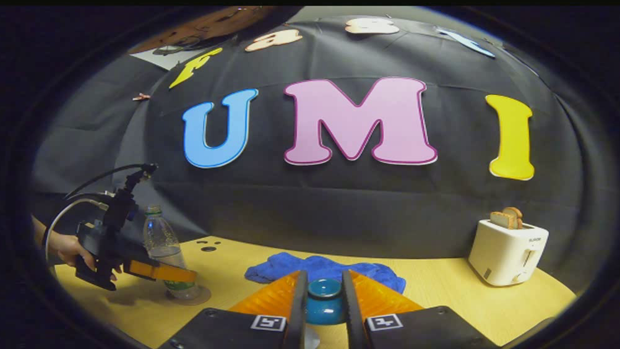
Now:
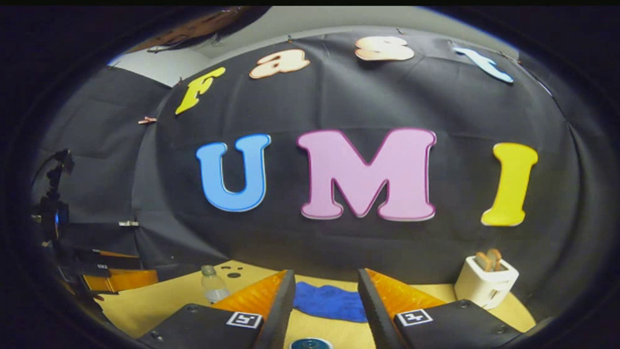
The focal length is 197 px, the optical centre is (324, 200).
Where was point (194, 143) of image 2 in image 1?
[182, 107]
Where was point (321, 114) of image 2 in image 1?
[310, 70]
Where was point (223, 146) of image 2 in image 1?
[210, 104]
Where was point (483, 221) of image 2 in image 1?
[492, 171]
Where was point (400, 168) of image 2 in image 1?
[393, 109]
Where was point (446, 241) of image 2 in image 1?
[454, 196]
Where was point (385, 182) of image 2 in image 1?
[378, 122]
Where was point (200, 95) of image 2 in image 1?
[195, 70]
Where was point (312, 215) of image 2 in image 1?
[297, 161]
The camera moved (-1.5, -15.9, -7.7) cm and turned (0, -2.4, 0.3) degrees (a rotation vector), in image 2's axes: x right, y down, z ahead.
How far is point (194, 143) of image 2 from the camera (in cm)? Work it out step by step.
In image 1: (182, 107)
Lens distortion: too large to triangulate
Depth: about 71.0 cm
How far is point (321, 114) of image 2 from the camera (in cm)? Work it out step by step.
In image 1: (310, 70)
Lens distortion: too large to triangulate
Depth: about 56.6 cm
